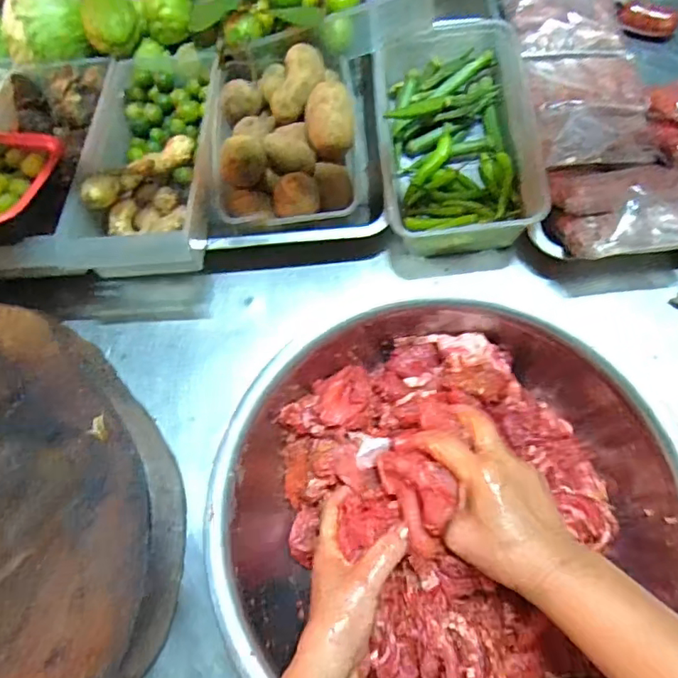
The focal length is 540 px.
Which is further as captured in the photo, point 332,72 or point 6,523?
point 332,72

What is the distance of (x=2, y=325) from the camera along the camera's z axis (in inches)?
20.53

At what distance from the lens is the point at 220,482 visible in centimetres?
44.2

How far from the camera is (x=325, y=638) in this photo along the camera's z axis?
365 mm

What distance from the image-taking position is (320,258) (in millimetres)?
614

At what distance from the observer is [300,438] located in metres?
0.511

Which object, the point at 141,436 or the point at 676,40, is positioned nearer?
the point at 141,436

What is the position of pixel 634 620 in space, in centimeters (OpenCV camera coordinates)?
(17.2, 16.4, 31.2)

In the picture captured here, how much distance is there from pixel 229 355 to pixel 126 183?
209mm

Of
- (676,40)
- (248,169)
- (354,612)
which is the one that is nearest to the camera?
(354,612)

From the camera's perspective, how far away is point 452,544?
39.0 centimetres

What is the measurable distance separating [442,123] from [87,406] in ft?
1.595

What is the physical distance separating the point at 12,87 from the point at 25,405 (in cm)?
40.1

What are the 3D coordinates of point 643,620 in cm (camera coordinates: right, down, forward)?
(17.6, 16.3, 31.0)

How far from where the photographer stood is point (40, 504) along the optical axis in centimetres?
47.7

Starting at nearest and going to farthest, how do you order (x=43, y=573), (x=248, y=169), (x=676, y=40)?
(x=43, y=573) < (x=248, y=169) < (x=676, y=40)

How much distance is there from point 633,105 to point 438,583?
53.0 centimetres

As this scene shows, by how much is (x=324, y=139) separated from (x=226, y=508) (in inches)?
14.95

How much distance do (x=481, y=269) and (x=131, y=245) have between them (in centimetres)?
37.5

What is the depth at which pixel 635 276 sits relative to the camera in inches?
23.03

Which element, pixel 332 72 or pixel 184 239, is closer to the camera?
pixel 184 239

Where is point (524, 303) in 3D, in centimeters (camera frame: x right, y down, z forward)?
(20.3, -3.9, 58.7)

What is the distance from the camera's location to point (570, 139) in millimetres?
564
